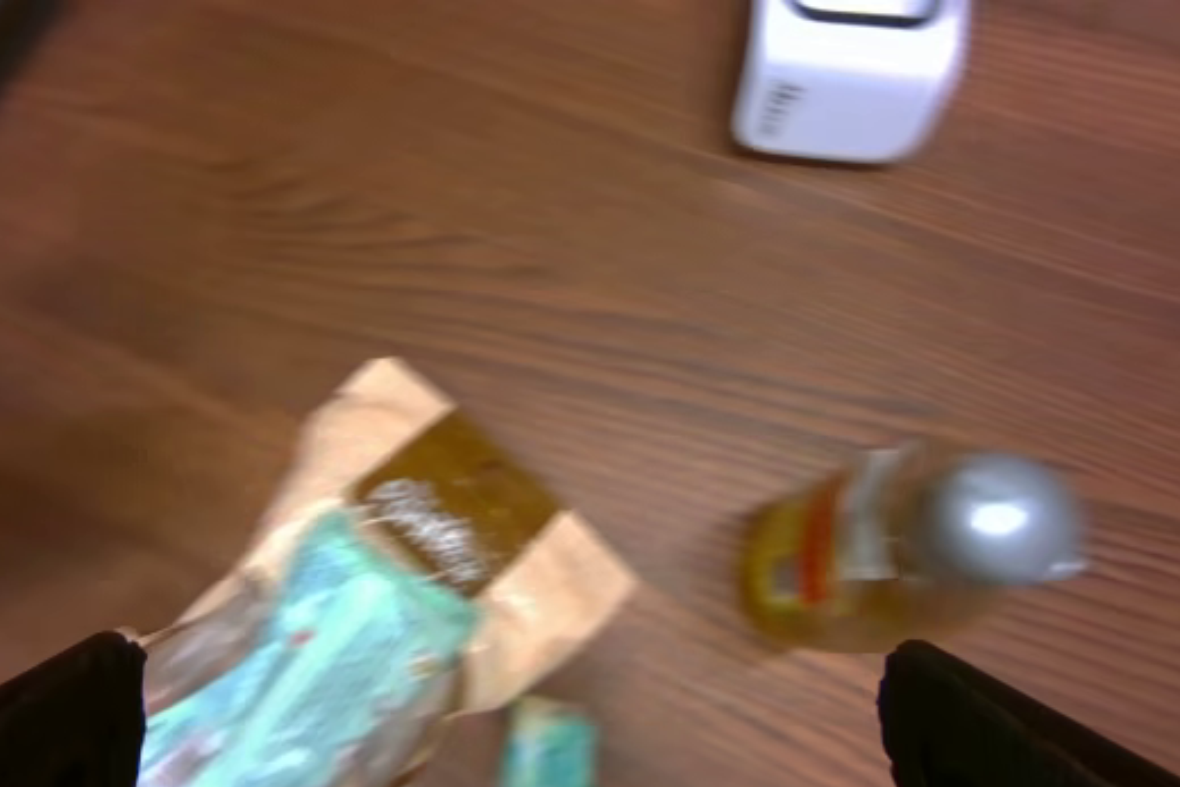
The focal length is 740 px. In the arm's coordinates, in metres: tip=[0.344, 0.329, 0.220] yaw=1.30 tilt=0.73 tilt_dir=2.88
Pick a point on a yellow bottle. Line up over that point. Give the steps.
Yellow bottle: at (886, 554)
Where the gripper would land: (535, 645)
Error right in the picture ≈ 0.090 m
Error up in the picture ≈ 0.025 m
Picture right, in the arm's axes = (cos(yaw), sin(yaw)) = (cos(1.30), sin(1.30)) = (0.267, 0.964)
Picture up, in the arm's axes = (-sin(yaw), cos(yaw)) = (-0.964, 0.267)
Move = error right × picture right + error up × picture up = 0.090 × (0.267, 0.964) + 0.025 × (-0.964, 0.267) = (0.000, 0.093) m
Target = tip + move = (0.344, 0.329) + (0.000, 0.093) = (0.344, 0.422) m
Length of the move = √(0.000² + 0.093²) = 0.093 m
Already lined up (within 0.02 m)? 0.093 ≥ 0.02, so no
